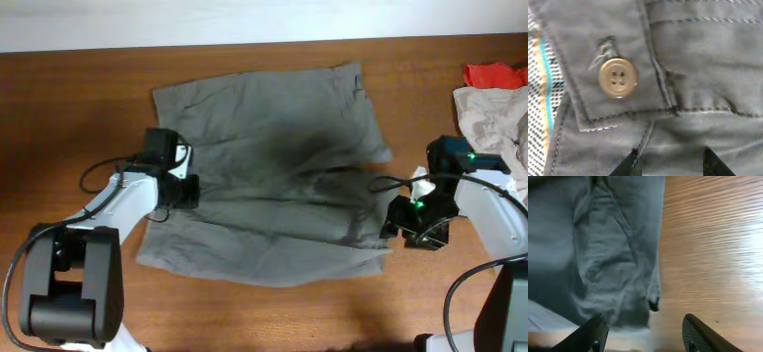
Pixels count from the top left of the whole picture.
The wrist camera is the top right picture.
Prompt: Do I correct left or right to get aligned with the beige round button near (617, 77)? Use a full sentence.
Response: The lateral correction needed for the beige round button near (617, 77) is to the left.

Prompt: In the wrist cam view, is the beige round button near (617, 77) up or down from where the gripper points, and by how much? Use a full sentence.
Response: In the wrist view, the vertical jog that puts the tool tip in line with the beige round button near (617, 77) is 1.4 inches up.

